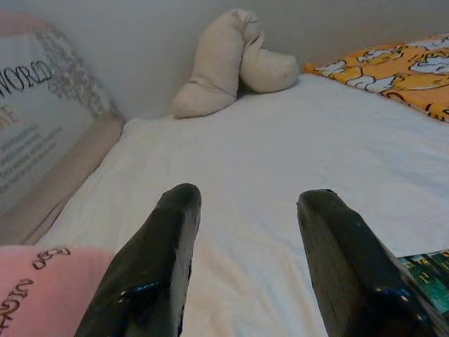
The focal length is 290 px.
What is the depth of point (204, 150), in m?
0.729
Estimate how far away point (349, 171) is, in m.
0.480
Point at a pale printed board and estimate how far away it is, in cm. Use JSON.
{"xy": [42, 140], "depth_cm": 71.7}
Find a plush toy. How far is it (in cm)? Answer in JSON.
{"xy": [231, 60], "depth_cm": 98.3}
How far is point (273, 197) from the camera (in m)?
0.475
